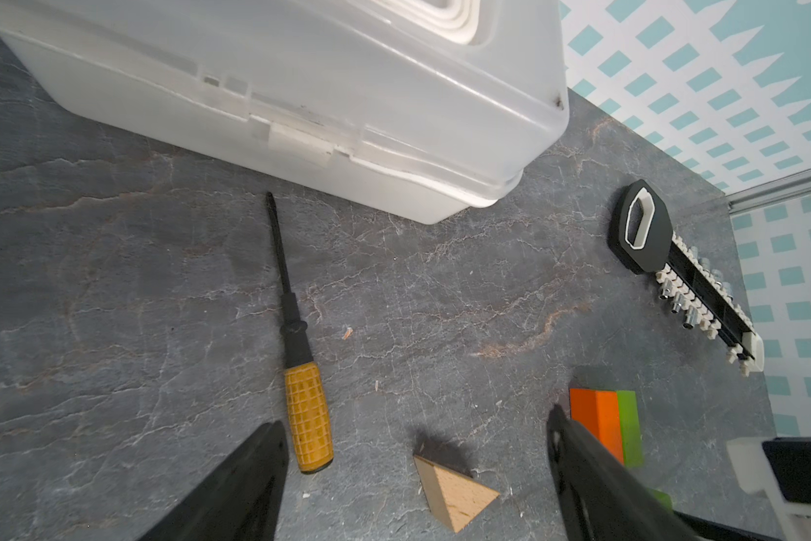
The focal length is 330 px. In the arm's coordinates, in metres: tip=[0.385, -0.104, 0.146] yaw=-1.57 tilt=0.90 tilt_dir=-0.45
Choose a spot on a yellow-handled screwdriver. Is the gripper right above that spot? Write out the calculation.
Yellow-handled screwdriver: pixel (303, 410)
Where the gripper would land: (319, 410)
Error right in the image ~ -0.009 m
Error up in the image ~ 0.000 m
Image right, in the arm's axes = (cos(yaw), sin(yaw)) = (cos(-1.57), sin(-1.57)) = (0.001, -1.000)
Image up, in the arm's axes = (-sin(yaw), cos(yaw)) = (1.000, 0.001)
Move = error right * image right + error up * image up = -0.009 * (0.001, -1.000) + 0.000 * (1.000, 0.001) = (0.000, 0.009) m
Goal = tip + move = (0.385, -0.104) + (0.000, 0.009) = (0.385, -0.095) m
Distance to move = sqrt(0.000**2 + 0.009**2) = 0.009 m
Lined up (within 0.02 m)? 0.009 < 0.02, so yes
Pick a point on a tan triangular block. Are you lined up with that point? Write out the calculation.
Tan triangular block: pixel (452, 486)
Where the gripper would land: (319, 410)
Error right in the image ~ 0.086 m
Error up in the image ~ -0.046 m
Image right, in the arm's axes = (cos(yaw), sin(yaw)) = (cos(-1.57), sin(-1.57)) = (0.001, -1.000)
Image up, in the arm's axes = (-sin(yaw), cos(yaw)) = (1.000, 0.001)
Move = error right * image right + error up * image up = 0.086 * (0.001, -1.000) + (-0.046) * (1.000, 0.001) = (-0.046, -0.086) m
Goal = tip + move = (0.385, -0.104) + (-0.046, -0.086) = (0.339, -0.190) m
Distance to move = sqrt((-0.046)**2 + (-0.086)**2) = 0.098 m
Lined up (within 0.02 m)? 0.098 >= 0.02, so no
